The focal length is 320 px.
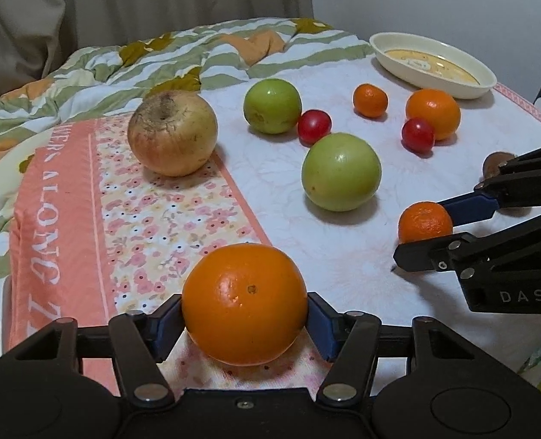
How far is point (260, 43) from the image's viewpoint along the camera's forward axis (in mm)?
904

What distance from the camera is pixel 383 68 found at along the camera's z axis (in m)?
0.406

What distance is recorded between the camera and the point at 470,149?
283 mm

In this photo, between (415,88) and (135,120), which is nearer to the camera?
(135,120)

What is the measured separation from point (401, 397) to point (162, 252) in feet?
0.594

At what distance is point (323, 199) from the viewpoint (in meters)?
0.207

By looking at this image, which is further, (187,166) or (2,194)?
(2,194)

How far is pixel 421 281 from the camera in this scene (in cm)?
18.7

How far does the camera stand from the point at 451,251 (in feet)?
0.448

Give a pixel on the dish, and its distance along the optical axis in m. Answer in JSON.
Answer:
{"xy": [433, 65], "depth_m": 0.418}

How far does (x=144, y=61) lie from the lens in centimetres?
90.9

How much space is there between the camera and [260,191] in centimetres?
24.3

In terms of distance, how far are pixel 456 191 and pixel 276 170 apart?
0.514ft

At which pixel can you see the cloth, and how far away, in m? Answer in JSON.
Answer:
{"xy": [331, 237], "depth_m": 0.212}

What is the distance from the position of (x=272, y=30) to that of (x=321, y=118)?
933 mm

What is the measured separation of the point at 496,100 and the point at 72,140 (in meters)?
0.575

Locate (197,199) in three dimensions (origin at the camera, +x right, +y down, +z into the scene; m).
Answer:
(-0.055, -0.015, 0.238)

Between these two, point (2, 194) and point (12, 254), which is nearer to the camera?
point (12, 254)

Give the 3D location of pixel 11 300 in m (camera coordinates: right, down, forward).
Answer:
(-0.155, 0.048, 0.142)
